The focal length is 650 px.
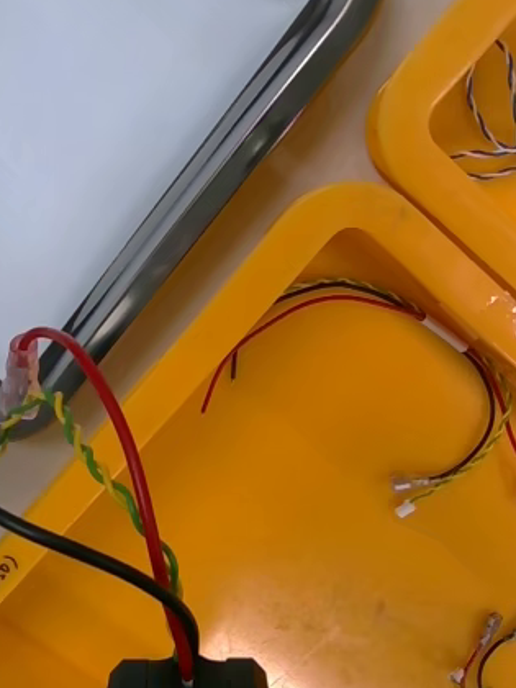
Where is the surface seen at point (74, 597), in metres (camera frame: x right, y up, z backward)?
(-0.096, -0.133, -0.326)

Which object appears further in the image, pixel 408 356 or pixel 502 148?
pixel 408 356

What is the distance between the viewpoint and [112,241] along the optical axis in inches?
10.67

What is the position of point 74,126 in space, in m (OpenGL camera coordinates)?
(-0.074, 0.088, -0.257)

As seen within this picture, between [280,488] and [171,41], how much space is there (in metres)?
0.199

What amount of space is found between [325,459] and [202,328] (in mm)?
115

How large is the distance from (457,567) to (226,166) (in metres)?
0.221

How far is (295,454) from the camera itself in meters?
0.303

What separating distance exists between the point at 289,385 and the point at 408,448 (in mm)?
63

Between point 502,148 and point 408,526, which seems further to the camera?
point 408,526

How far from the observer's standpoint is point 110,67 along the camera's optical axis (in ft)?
0.824

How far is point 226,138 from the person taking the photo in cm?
24.4

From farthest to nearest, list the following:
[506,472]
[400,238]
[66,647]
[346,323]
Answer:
1. [66,647]
2. [506,472]
3. [346,323]
4. [400,238]

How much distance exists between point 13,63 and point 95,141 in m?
0.044

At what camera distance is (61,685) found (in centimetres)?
32.6

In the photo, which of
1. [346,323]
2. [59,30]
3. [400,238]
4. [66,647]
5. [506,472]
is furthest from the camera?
[66,647]

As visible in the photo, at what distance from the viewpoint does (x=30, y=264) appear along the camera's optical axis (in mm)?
273

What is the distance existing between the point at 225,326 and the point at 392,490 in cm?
13.9

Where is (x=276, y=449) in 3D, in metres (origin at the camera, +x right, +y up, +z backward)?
(0.008, -0.049, -0.302)

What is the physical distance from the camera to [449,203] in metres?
0.207

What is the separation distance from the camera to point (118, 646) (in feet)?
1.105

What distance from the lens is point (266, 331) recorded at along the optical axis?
28.5cm

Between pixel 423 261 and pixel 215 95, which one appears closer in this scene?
pixel 423 261
